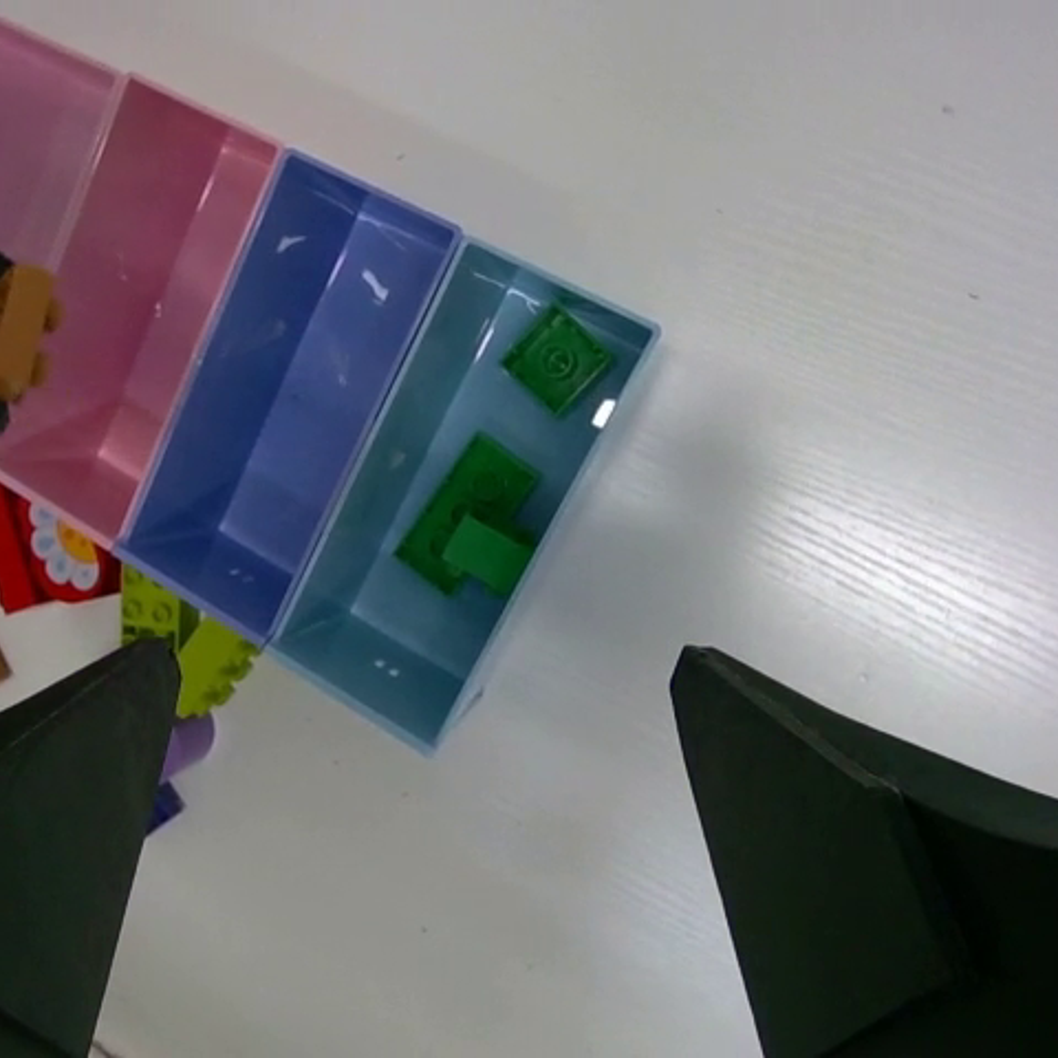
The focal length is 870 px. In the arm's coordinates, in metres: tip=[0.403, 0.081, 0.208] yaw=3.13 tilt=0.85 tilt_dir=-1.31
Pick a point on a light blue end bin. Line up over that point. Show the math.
Light blue end bin: at (391, 644)
Where the gripper would land: (579, 568)
Error right in the image ≈ -0.081 m
Error up in the image ≈ -0.034 m
Image right, in the arm's axes = (cos(yaw), sin(yaw)) = (cos(3.13), sin(3.13)) = (-1.000, 0.012)
Image up, in the arm's axes = (-sin(yaw), cos(yaw)) = (-0.012, -1.000)
Move = error right × image right + error up × image up = -0.081 × (-1.000, 0.012) + (-0.034) × (-0.012, -1.000) = (0.081, 0.033) m
New position = tip + move = (0.403, 0.081) + (0.081, 0.033) = (0.484, 0.114) m
Length of the move = √(0.081² + 0.033²) = 0.087 m
Already lined up (within 0.02 m)? 0.087 ≥ 0.02, so no
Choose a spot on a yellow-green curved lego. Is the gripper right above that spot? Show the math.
Yellow-green curved lego: at (214, 660)
Where the gripper would land: (579, 568)
Error right in the image ≈ -0.156 m
Error up in the image ≈ -0.041 m
Image right, in the arm's axes = (cos(yaw), sin(yaw)) = (cos(3.13), sin(3.13)) = (-1.000, 0.012)
Image up, in the arm's axes = (-sin(yaw), cos(yaw)) = (-0.012, -1.000)
Move = error right × image right + error up × image up = -0.156 × (-1.000, 0.012) + (-0.041) × (-0.012, -1.000) = (0.156, 0.039) m
New position = tip + move = (0.403, 0.081) + (0.156, 0.039) = (0.559, 0.120) m
Length of the move = √(0.156² + 0.039²) = 0.161 m
Lined up (within 0.02 m)? 0.161 ≥ 0.02, so no
